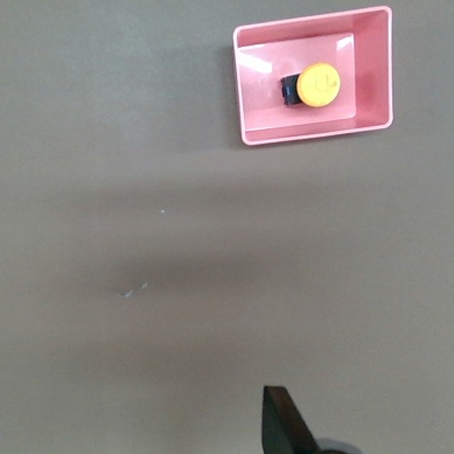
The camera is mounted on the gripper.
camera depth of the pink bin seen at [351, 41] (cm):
47.7
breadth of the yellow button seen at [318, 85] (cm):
4.0
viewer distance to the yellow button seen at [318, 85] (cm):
41.4
